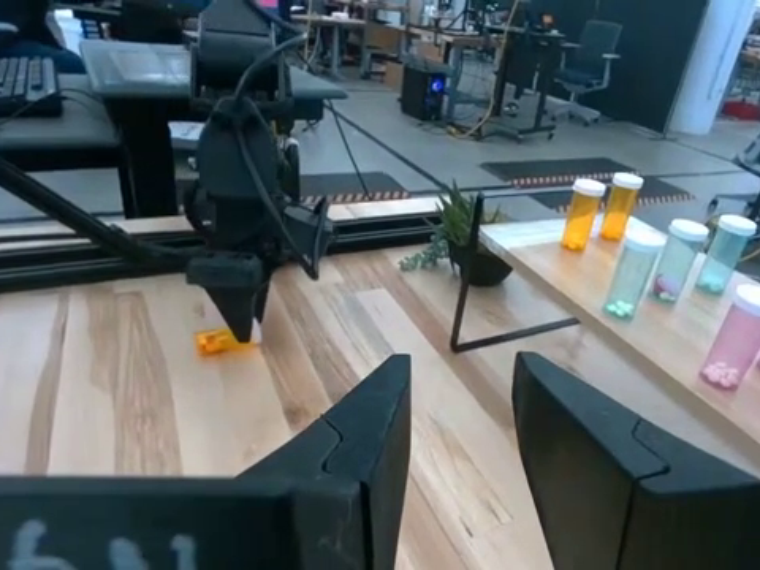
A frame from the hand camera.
If the gripper moves 74 centimetres forward, will its fingertips overshoot the bottle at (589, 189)? (Y/N) Answer: Y.
With the gripper held still, toward which side of the image should the bottle be moved to come in line with it? Answer: Left.
